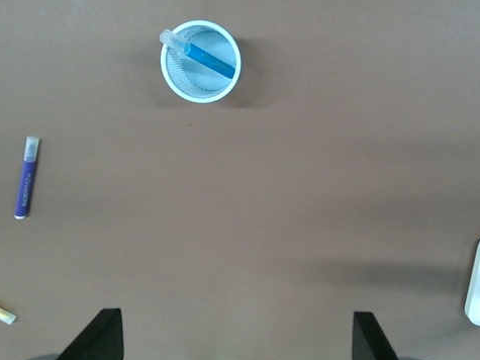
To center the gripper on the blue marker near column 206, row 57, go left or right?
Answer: Left
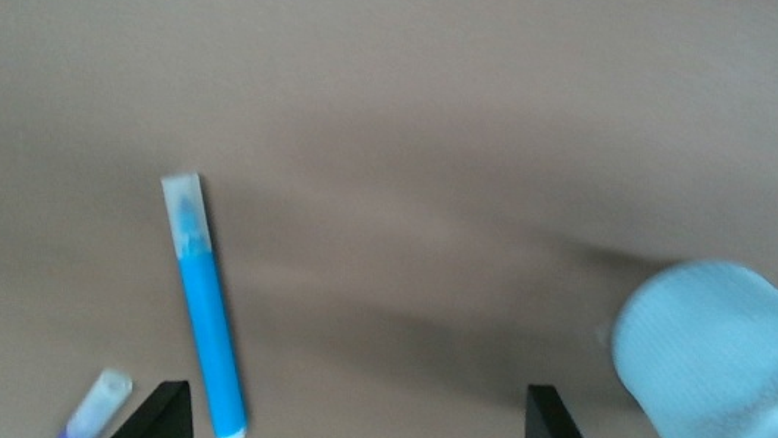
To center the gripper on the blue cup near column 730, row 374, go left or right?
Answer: Right
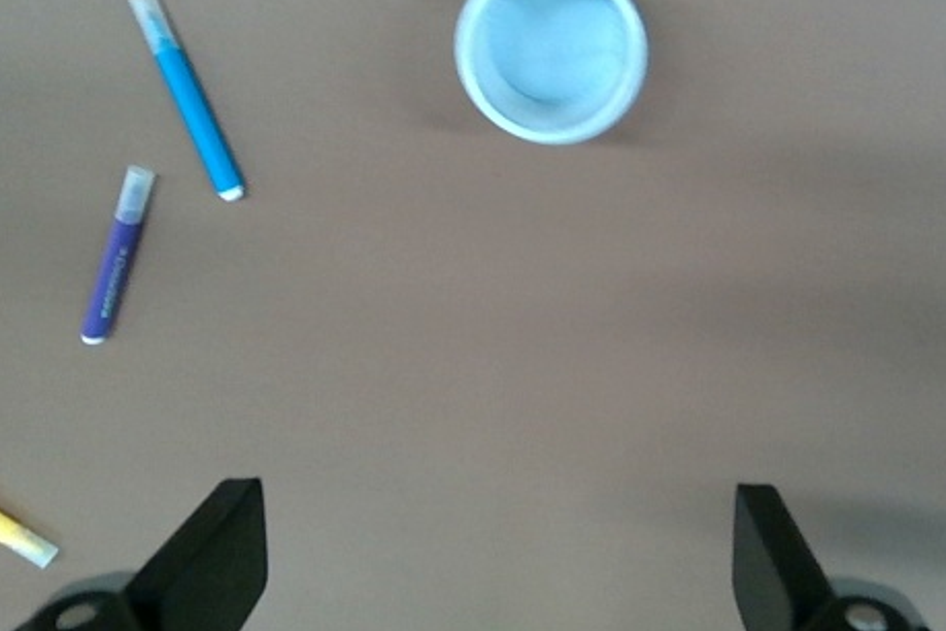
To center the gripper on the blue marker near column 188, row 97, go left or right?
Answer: Left
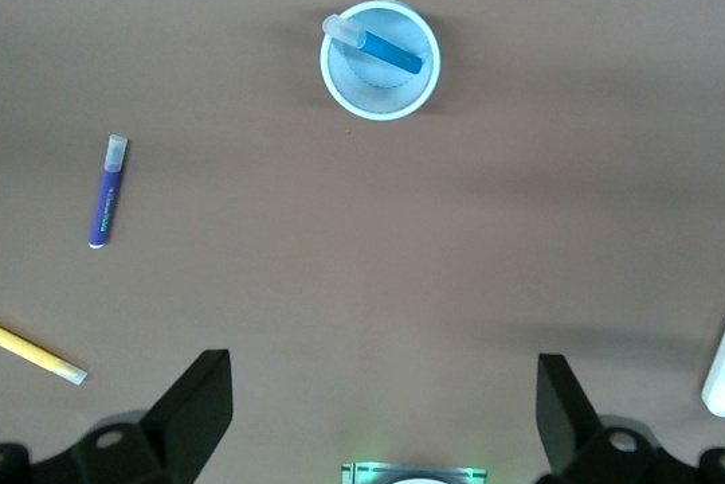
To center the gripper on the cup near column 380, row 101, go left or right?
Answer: Left
